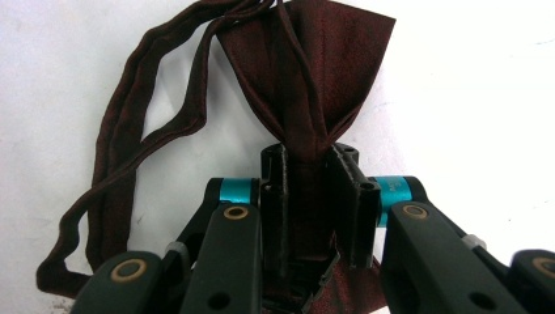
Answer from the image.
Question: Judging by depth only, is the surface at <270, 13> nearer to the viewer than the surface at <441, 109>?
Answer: Yes

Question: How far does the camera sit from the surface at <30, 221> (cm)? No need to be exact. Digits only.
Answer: 10

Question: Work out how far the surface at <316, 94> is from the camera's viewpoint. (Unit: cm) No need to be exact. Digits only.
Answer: 8

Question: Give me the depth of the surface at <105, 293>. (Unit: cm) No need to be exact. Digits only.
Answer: 5

